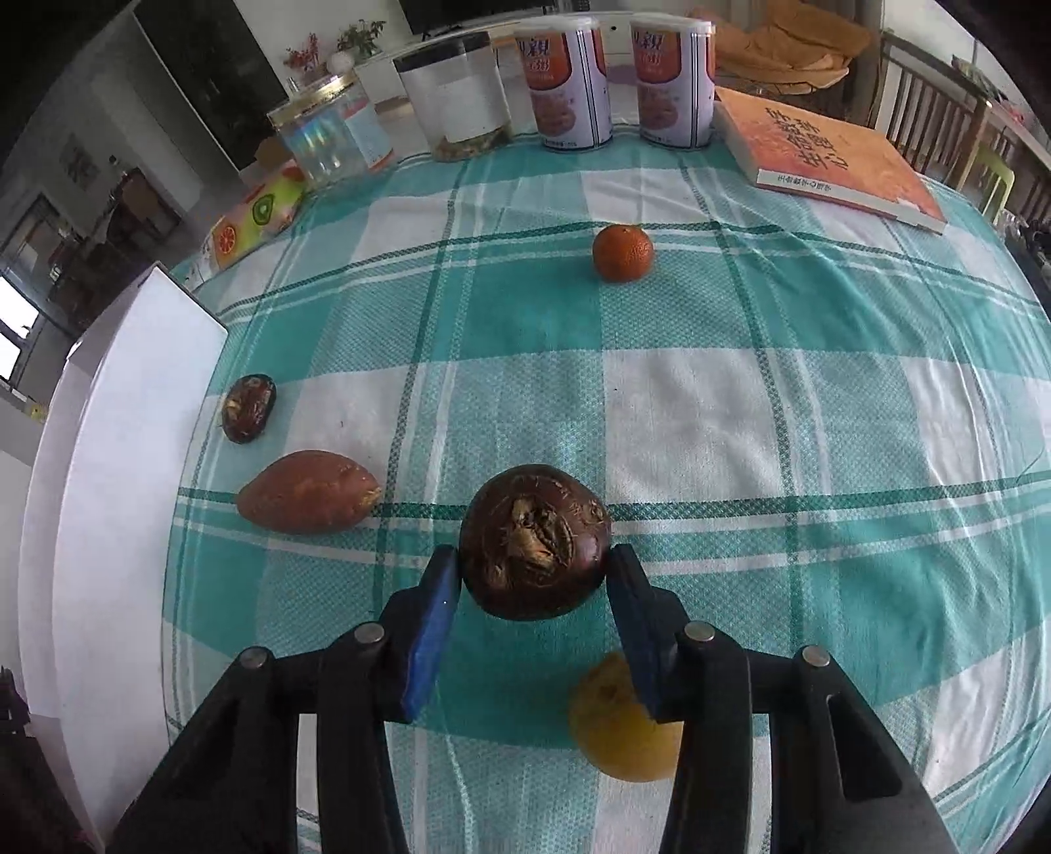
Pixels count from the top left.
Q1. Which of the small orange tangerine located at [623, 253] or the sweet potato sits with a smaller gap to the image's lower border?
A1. the sweet potato

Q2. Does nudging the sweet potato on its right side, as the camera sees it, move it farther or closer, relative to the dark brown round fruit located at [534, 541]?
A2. farther

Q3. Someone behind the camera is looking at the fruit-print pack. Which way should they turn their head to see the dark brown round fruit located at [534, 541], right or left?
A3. right

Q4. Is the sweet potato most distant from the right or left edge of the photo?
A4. right

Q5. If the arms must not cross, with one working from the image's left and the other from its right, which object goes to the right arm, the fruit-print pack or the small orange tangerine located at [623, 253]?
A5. the small orange tangerine

